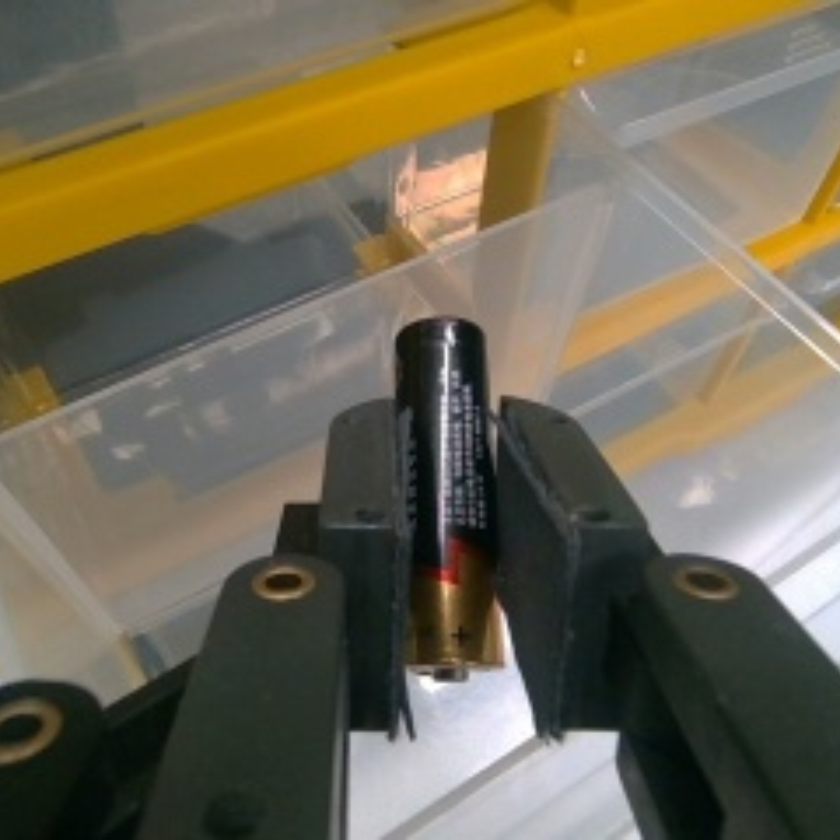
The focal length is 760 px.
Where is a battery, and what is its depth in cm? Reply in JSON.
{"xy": [442, 393], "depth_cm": 10.3}
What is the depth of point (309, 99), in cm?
11.4
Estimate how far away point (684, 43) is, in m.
0.14
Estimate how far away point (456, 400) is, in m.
0.10
